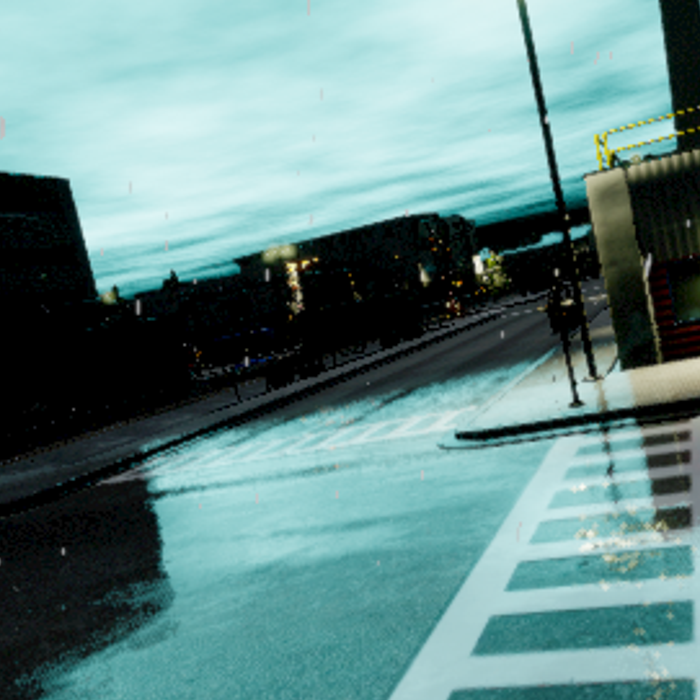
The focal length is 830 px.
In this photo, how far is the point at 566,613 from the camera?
291 inches

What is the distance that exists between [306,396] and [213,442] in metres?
9.21

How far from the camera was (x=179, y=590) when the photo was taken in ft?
36.6

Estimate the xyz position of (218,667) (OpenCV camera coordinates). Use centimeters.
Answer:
(-126, 316, 815)

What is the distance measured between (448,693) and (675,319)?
15564 mm

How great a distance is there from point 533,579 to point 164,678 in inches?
152

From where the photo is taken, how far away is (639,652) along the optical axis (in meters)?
6.33

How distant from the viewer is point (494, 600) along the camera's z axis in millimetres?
8128

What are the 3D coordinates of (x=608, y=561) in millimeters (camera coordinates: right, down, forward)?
(2751, 2262, 8416)

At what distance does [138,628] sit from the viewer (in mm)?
9945

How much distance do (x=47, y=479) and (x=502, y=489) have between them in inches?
653

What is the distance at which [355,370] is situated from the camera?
41733mm

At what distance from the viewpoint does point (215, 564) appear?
12023 mm

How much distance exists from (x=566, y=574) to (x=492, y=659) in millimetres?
1856

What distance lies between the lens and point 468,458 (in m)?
15.3

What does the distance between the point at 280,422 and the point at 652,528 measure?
65.6ft

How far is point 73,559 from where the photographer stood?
47.7 feet

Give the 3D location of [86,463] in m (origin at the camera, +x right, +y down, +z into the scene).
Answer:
(-8.09, 3.67, 26.49)
